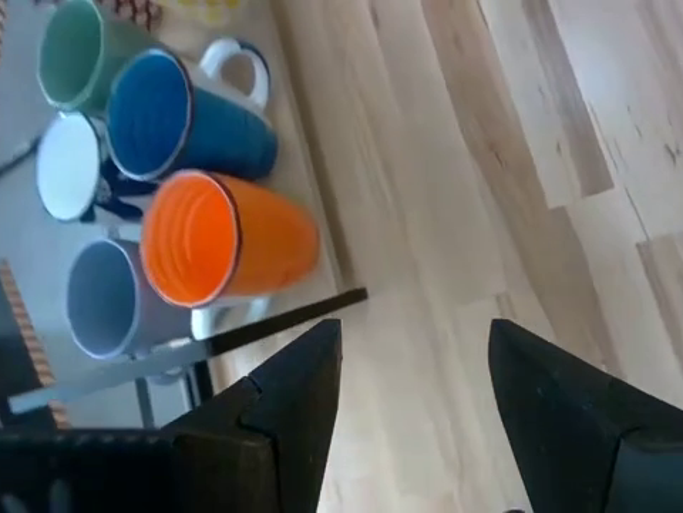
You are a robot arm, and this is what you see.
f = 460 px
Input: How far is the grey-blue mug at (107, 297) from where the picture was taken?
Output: roughly 374mm
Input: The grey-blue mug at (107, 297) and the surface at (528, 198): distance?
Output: roughly 330mm
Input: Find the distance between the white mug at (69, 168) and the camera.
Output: roughly 352mm
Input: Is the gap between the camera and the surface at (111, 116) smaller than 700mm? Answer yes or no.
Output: yes
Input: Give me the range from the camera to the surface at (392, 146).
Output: roughly 383mm
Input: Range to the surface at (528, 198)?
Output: roughly 323mm
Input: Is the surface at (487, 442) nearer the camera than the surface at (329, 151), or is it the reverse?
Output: the surface at (487, 442)
